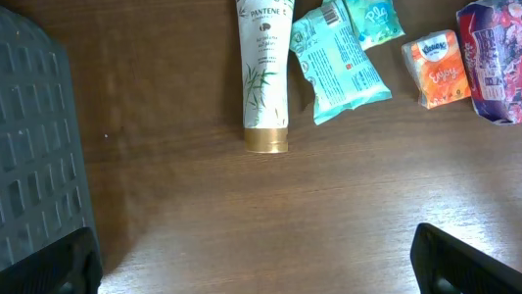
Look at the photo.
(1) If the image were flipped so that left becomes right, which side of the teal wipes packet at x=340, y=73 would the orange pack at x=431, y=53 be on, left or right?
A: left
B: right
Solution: A
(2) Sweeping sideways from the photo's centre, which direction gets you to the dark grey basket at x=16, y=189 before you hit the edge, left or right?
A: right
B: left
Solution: B
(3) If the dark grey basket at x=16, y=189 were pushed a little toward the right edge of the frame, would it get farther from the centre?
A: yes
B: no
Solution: B
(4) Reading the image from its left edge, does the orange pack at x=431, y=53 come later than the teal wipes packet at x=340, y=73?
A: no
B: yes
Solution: B
